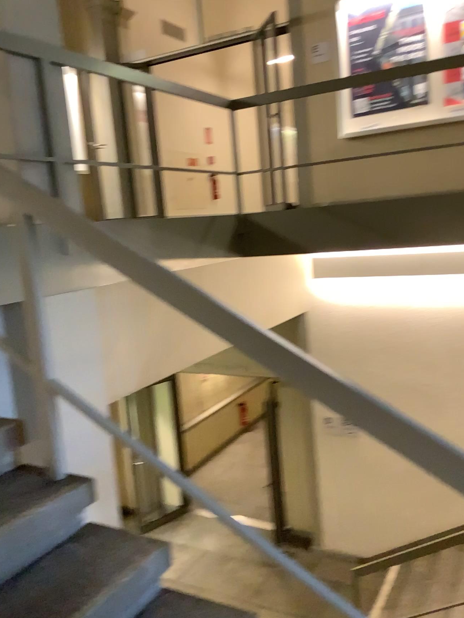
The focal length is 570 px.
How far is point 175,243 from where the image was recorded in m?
3.67

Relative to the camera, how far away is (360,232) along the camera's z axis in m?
4.18

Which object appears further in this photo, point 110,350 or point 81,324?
point 110,350

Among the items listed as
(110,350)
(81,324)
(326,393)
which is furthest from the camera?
(110,350)

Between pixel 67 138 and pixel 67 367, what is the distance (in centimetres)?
122

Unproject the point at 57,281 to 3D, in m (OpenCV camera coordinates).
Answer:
(-0.90, -0.14, 2.95)

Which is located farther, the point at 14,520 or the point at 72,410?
the point at 72,410

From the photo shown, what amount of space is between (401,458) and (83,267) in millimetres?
2204

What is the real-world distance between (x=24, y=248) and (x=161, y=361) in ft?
7.05

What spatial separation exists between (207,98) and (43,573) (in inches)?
139

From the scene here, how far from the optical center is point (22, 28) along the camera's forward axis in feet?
9.03

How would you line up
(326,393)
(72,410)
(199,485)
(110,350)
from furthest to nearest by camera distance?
1. (110,350)
2. (72,410)
3. (199,485)
4. (326,393)

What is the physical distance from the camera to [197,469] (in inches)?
64.8

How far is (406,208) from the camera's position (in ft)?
13.6

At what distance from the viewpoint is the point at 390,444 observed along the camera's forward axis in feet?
4.25

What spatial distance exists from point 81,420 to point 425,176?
333 cm

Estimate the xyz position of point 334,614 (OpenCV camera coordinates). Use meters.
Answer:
(0.26, 0.77, 1.45)

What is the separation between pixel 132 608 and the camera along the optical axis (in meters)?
1.63

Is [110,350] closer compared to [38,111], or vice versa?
[38,111]

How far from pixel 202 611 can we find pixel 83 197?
2.21 metres

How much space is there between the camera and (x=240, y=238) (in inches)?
170

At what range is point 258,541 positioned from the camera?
1.27m

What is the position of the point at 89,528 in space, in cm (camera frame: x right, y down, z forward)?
(-46, 70, 185)
